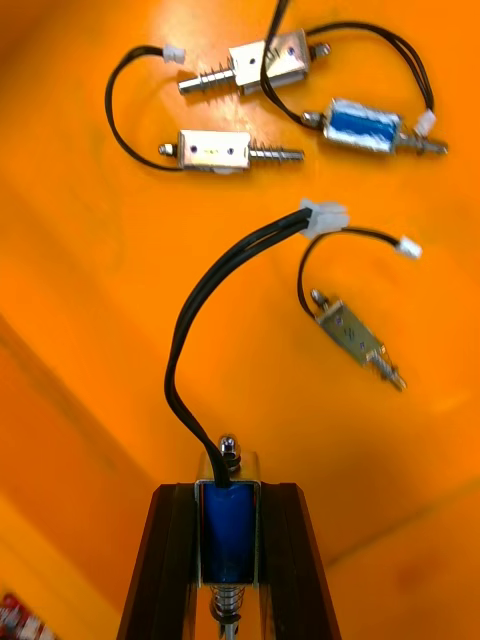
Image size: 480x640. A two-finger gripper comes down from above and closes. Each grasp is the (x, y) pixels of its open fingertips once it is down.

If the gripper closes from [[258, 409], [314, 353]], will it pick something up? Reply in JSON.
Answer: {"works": false, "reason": "misses"}

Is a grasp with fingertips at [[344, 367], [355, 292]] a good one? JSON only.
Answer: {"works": false, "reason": "blocked"}

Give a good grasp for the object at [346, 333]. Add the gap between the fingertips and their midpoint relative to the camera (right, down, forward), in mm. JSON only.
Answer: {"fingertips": [[321, 357], [380, 303]], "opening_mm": 37, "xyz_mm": [56, 10, 184]}

